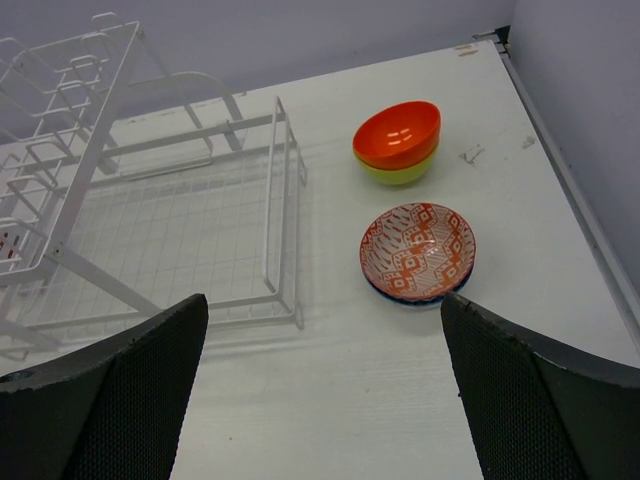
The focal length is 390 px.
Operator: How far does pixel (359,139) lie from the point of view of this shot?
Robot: About 51.8 cm.
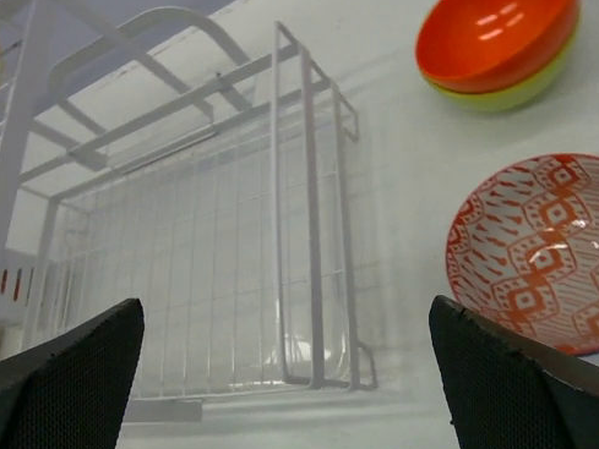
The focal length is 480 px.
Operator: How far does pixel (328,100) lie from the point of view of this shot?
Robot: About 47.8 cm.
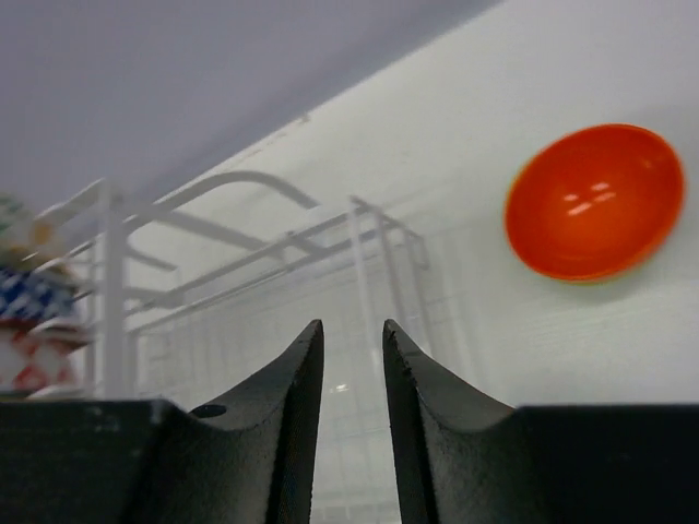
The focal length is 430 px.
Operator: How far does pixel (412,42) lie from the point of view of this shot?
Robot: About 48.2 cm.
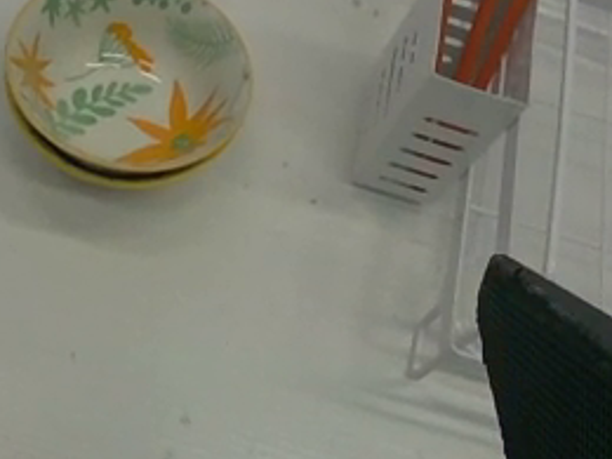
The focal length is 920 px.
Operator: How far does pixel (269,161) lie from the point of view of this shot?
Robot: About 51.0 cm.
